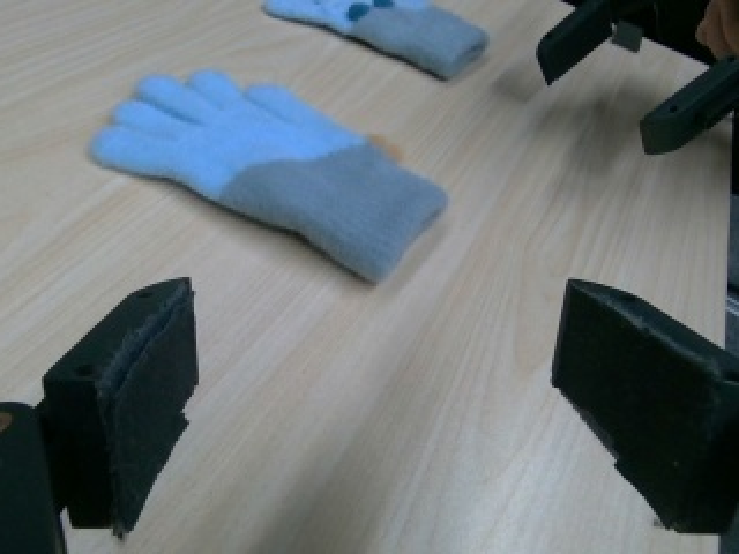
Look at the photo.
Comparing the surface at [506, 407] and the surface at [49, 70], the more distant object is the surface at [49, 70].
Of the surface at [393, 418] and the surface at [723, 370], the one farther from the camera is the surface at [393, 418].
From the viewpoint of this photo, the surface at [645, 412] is 8.0 centimetres away.
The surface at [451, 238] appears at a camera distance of 20.5 centimetres.
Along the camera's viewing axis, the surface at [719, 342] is 20.7 centimetres out.
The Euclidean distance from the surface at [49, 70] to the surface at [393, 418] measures 20.5 centimetres.
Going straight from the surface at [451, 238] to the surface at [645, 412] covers 13.0 centimetres.
